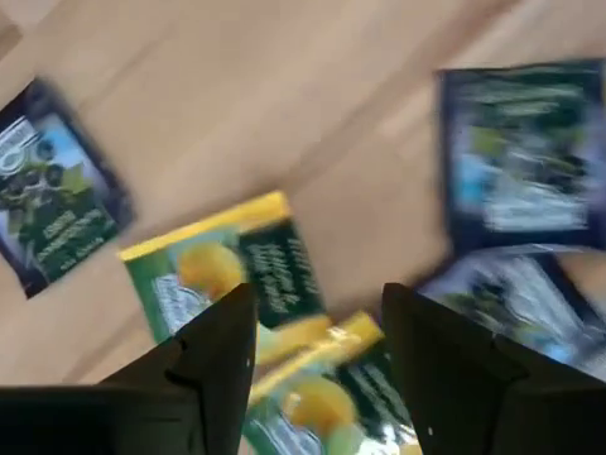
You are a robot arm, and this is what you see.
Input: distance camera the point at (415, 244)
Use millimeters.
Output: 175 millimeters
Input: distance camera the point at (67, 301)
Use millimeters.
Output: 183 millimeters
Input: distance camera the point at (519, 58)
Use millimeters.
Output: 170 millimeters
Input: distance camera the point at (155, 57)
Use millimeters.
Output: 177 millimeters
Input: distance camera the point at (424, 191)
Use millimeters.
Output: 174 millimeters
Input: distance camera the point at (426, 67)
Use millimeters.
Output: 172 millimeters
